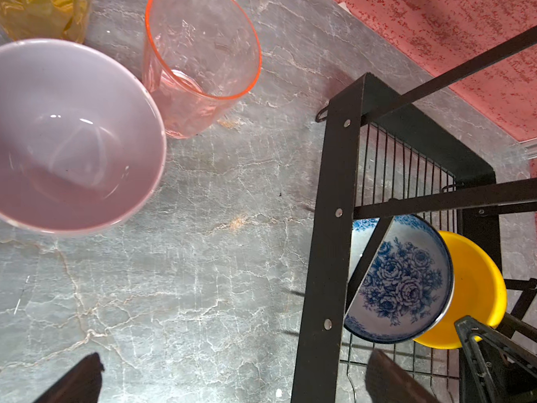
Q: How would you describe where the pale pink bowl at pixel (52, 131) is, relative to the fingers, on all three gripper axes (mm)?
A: left: 142 mm, up: 47 mm, forward: 160 mm
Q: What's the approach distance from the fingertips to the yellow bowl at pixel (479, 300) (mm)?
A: 138 mm
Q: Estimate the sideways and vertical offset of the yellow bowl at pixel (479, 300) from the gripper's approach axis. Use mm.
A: right: 246 mm, down: 102 mm
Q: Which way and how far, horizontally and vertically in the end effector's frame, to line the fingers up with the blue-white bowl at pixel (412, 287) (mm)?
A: right: 174 mm, down: 86 mm
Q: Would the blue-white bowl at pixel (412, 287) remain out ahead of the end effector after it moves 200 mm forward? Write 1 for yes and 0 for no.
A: 0
